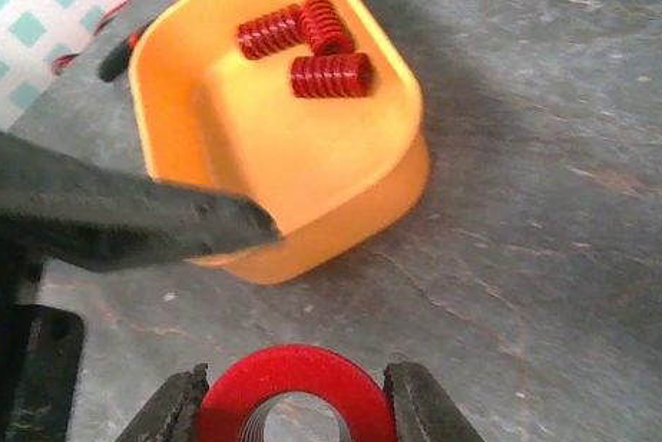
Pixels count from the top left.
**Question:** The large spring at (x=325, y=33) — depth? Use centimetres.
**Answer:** About 39.2 centimetres

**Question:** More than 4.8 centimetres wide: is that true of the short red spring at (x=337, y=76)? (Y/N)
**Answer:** N

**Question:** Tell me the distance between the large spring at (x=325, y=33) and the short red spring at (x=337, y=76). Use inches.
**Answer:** About 1.6 inches

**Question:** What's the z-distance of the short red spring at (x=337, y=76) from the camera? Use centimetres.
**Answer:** About 37.1 centimetres

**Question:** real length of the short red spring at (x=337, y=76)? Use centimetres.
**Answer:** About 5.7 centimetres

